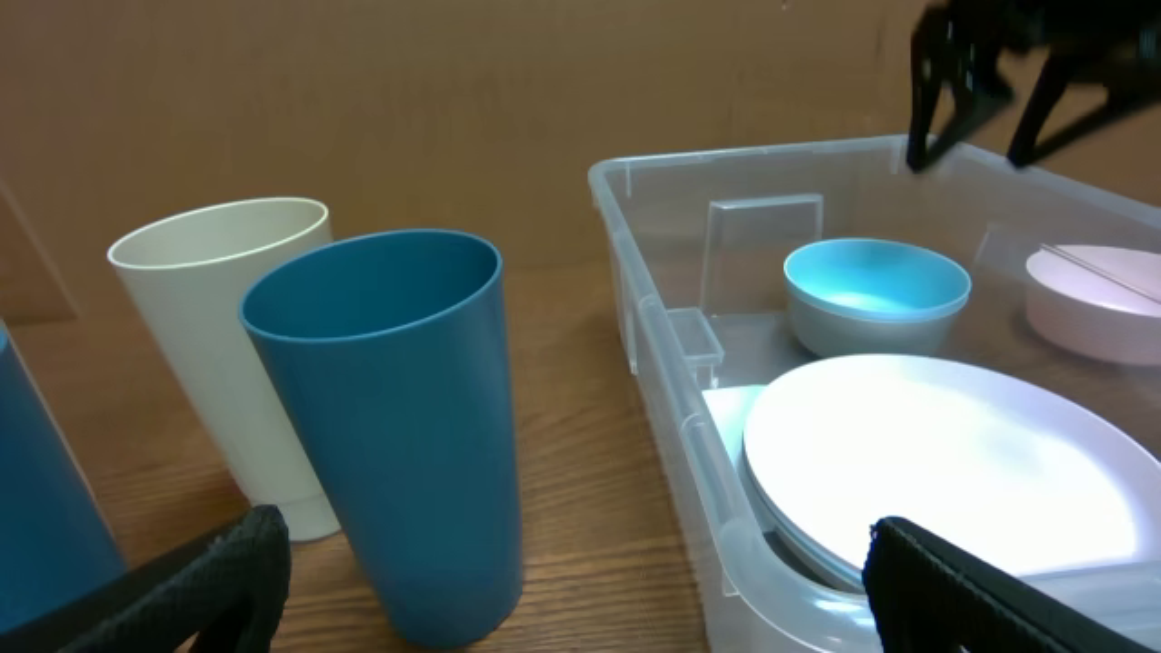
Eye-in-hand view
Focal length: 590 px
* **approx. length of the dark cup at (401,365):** 17.5 centimeters
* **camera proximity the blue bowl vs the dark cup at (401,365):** The dark cup
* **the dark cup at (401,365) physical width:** 7.4 centimeters
